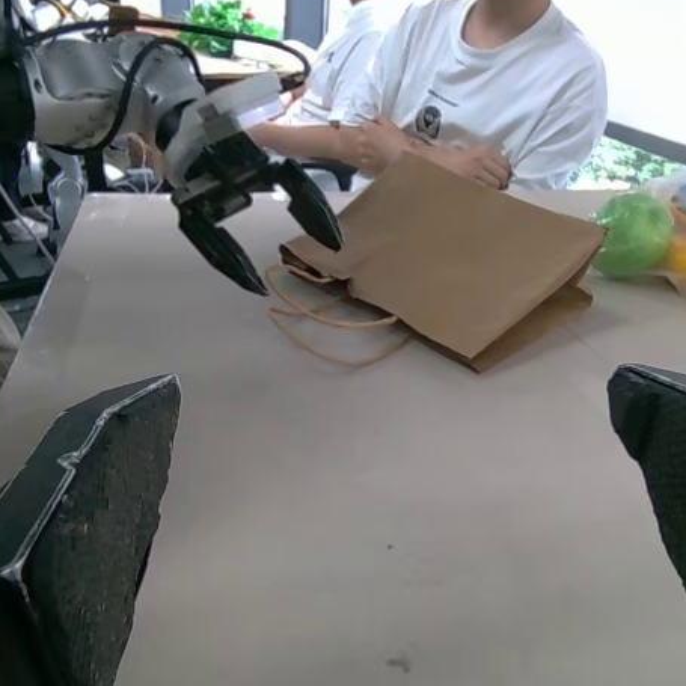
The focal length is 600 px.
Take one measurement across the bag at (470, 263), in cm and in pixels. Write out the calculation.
True size ≈ 21.0 cm
Edge pixels: (353, 202), (573, 318)
Size in the image = √((573 − 353)² + (318 − 202)²) = 249 px
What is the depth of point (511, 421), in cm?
32.4
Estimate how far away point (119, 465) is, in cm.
7.7
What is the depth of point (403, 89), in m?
1.01
